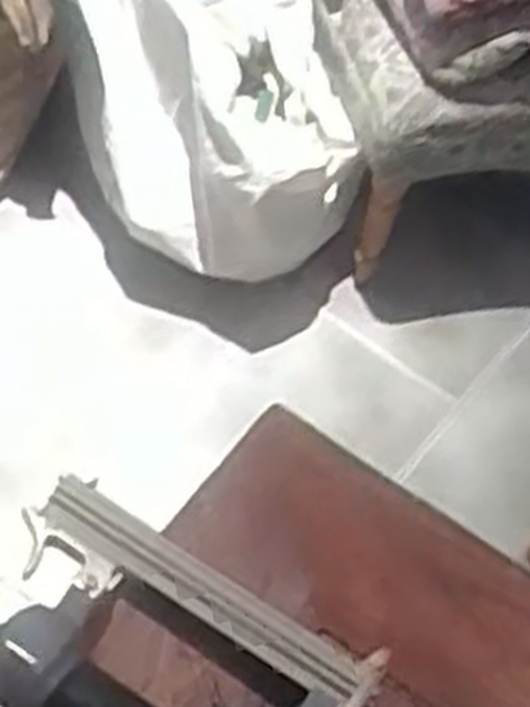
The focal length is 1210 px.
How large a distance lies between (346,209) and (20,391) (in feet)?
1.643

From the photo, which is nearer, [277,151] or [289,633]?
[289,633]

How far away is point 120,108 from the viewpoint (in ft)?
5.092

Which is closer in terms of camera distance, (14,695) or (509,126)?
(14,695)

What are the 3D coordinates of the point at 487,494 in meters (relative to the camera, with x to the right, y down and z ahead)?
(0.298, 0.189, 1.621)

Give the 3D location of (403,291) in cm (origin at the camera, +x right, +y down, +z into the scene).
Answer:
(19.6, -8.7, 173.2)

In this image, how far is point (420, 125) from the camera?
4.888 feet

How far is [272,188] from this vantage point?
1.504 metres

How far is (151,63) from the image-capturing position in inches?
59.67

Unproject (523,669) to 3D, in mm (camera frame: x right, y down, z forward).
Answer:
(148, 182, 689)

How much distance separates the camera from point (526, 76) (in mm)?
1486

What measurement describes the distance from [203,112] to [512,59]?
370mm

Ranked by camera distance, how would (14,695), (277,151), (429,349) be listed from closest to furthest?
(14,695)
(277,151)
(429,349)

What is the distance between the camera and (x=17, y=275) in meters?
1.716

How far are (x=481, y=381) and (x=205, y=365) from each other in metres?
0.389

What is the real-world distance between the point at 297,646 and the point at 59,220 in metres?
1.200

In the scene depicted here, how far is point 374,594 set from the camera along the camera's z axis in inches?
26.99

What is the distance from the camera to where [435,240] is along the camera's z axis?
5.736ft

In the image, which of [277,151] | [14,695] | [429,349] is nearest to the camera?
[14,695]

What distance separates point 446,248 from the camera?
5.734ft

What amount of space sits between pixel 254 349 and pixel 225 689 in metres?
1.039

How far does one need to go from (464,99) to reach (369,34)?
15.0 centimetres
